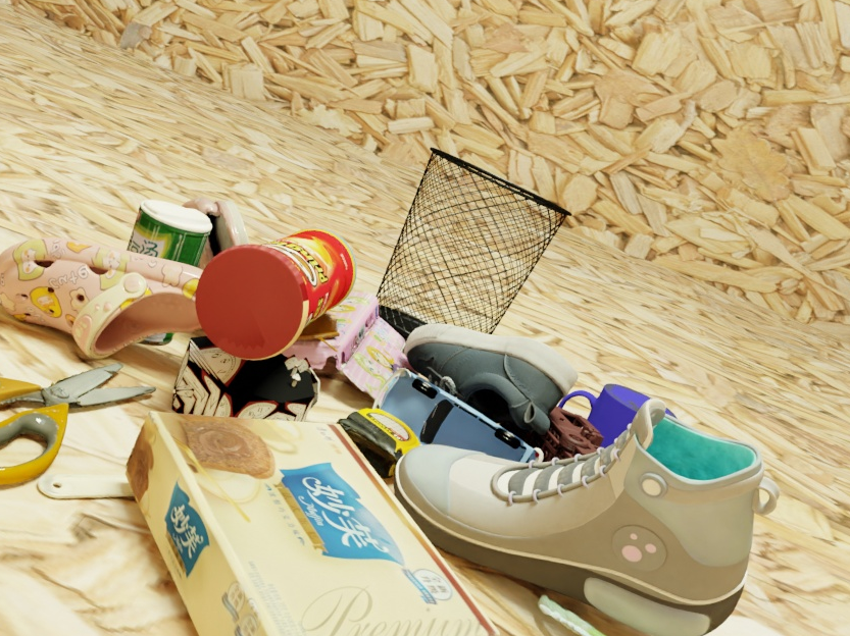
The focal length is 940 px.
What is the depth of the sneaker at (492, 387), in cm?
91.7
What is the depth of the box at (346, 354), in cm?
98.4
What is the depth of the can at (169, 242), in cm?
85.9
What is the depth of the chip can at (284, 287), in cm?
78.9
